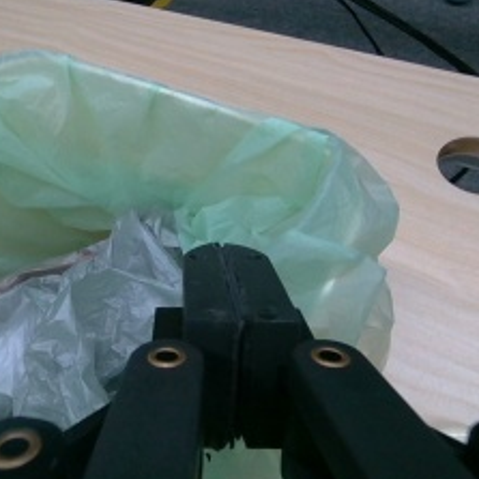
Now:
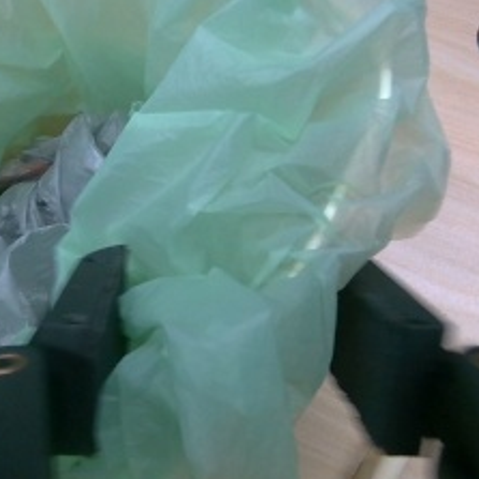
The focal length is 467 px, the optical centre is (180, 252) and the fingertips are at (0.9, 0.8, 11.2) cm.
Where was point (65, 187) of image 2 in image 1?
[115, 255]
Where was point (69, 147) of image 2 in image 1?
[121, 228]
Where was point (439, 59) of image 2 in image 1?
[407, 176]
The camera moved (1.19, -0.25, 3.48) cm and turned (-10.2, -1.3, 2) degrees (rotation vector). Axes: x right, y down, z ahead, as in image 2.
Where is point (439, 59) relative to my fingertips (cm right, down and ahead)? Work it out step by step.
Same point in image 1: (407, 176)
Lens distortion: small, but the shift is too small to rely on once the turn is undone
Depth: about 25.2 cm
Right of the camera: about 14.1 cm
Down from the camera: about -10.5 cm
Offset = (right, down, depth) - fingertips = (14.1, -10.5, 25.2) - (0.9, 0.8, 11.2) = (13.2, -11.3, 14.0) cm
If I closed now, would that point be between the fingertips? no
